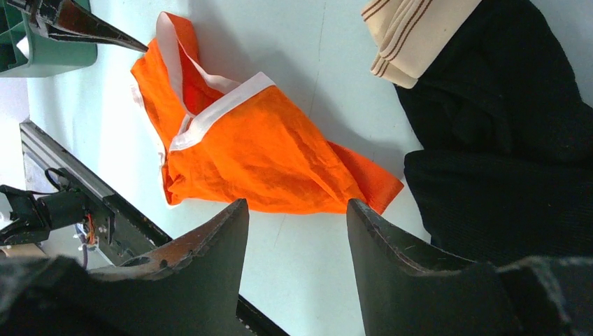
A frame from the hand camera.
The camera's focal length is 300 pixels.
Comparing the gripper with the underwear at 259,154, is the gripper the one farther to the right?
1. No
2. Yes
2

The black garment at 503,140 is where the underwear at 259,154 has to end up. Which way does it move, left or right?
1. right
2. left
1

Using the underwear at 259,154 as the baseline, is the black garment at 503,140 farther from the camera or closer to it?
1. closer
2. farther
1

